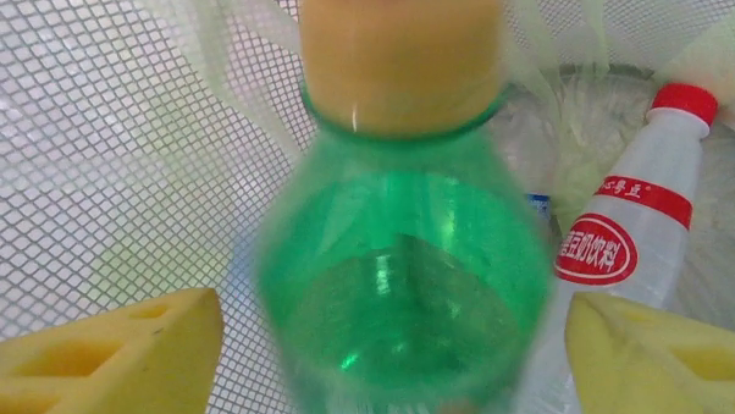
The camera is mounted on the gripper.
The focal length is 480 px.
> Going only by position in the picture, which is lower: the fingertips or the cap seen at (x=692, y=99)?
the fingertips
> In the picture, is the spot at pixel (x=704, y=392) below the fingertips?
yes
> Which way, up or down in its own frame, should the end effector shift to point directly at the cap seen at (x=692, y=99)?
down
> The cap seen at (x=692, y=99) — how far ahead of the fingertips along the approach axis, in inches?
6.6 in
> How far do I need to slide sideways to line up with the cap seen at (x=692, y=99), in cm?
right: 15.8 cm
